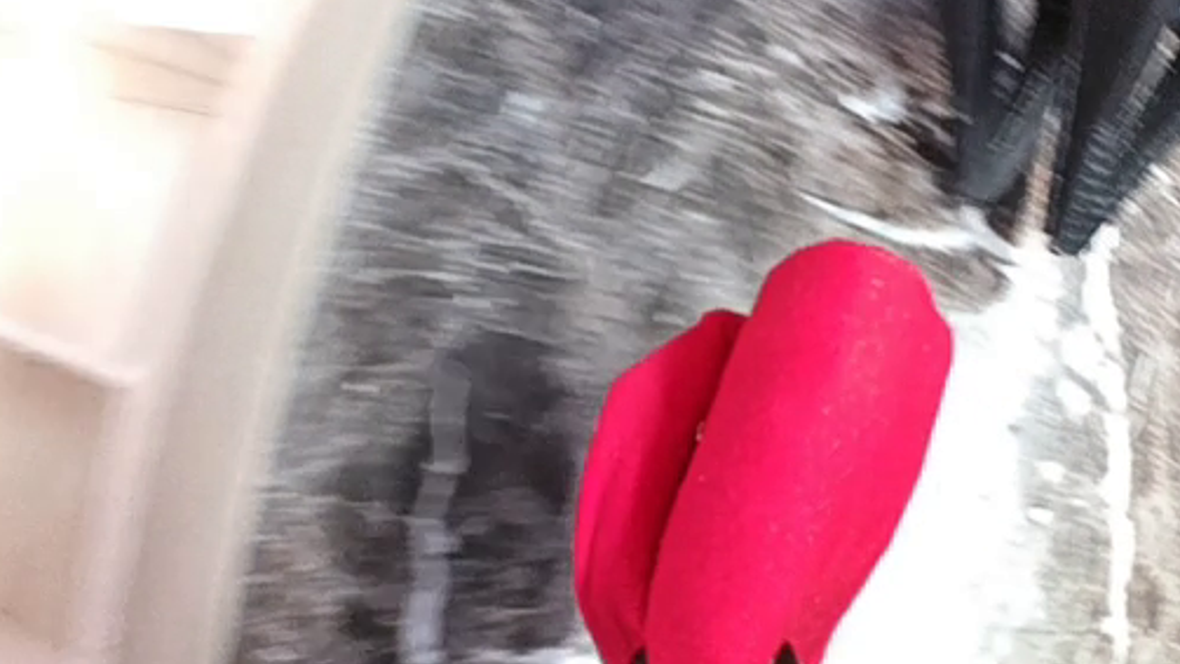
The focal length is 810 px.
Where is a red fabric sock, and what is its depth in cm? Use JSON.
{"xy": [758, 529], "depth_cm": 8.2}
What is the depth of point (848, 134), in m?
0.208
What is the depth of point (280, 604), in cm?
15.4
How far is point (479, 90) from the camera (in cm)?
20.0
